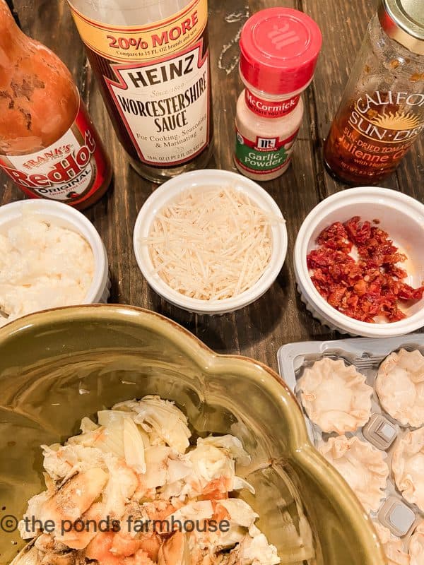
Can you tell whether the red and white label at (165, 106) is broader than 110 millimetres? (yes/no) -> No
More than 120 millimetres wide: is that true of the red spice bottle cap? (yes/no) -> No
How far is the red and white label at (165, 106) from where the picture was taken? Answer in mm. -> 371
